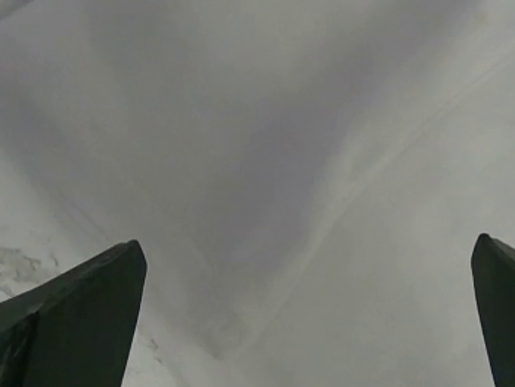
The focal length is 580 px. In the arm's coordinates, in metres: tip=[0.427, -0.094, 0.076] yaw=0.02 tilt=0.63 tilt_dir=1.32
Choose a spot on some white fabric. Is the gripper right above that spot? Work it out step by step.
White fabric: at (402, 42)
Spot straight below the gripper: (273, 187)
Offset right in the image ≈ 0.047 m
Offset up in the image ≈ 0.050 m
Image right, in the arm's axes = (cos(yaw), sin(yaw)) = (cos(0.02), sin(0.02)) = (1.000, 0.020)
Image up, in the arm's axes = (-sin(yaw), cos(yaw)) = (-0.020, 1.000)
Move = offset right × image right + offset up × image up = 0.047 × (1.000, 0.020) + 0.050 × (-0.020, 1.000) = (0.046, 0.051) m
Target = tip + move = (0.427, -0.094) + (0.046, 0.051) = (0.473, -0.043) m
Distance to move = √(0.046² + 0.051²) = 0.069 m
Lined up (within 0.02 m)? 0.069 ≥ 0.02, so no
